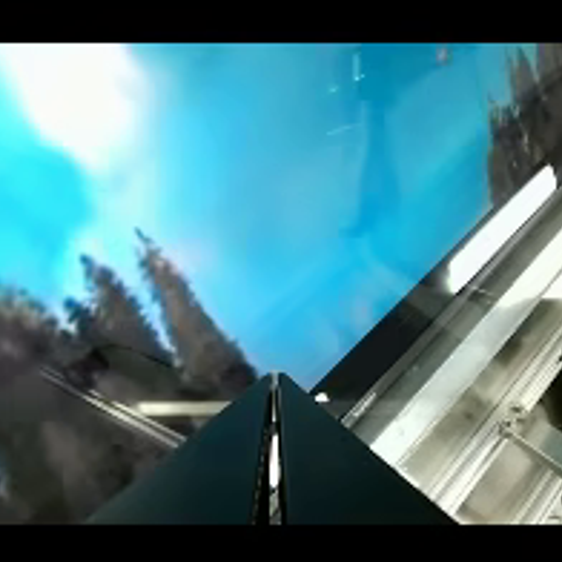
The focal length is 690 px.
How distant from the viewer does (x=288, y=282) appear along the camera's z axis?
493mm

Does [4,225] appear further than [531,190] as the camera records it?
No

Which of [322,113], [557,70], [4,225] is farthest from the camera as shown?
[557,70]

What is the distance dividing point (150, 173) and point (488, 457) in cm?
42.5

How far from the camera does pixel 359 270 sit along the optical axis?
1.777 ft

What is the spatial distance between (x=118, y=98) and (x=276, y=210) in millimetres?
134

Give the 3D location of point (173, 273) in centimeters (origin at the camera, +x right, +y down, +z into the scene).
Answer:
(-6.7, -0.4, 42.9)

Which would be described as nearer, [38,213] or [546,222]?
[38,213]

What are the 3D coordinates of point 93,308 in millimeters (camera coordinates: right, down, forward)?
(-108, 16, 396)

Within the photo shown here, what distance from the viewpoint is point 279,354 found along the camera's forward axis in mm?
496

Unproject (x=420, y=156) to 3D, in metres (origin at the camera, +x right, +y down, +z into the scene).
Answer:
(0.114, -0.103, 0.571)

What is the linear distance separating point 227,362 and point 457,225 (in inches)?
10.52

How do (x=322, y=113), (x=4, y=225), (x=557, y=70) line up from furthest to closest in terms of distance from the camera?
1. (x=557, y=70)
2. (x=322, y=113)
3. (x=4, y=225)

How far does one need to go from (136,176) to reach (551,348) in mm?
499

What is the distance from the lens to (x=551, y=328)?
73.4 cm

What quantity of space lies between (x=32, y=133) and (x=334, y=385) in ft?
0.967

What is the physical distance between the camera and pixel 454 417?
0.639 m

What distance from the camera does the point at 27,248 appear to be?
369mm

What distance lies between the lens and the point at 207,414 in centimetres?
46.1

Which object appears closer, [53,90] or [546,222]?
[53,90]

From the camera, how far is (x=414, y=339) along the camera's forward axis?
59.9 centimetres

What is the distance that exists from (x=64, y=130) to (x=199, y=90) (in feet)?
0.302

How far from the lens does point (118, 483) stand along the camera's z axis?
422 mm
